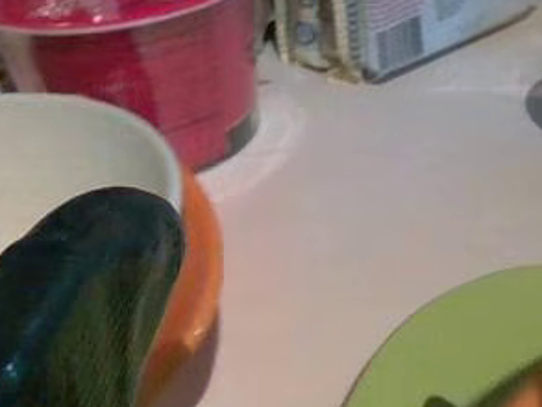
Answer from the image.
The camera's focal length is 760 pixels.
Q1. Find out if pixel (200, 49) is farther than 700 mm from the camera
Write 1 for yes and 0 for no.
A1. 0

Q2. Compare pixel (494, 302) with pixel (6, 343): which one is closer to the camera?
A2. pixel (6, 343)

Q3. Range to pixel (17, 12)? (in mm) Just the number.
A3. 315

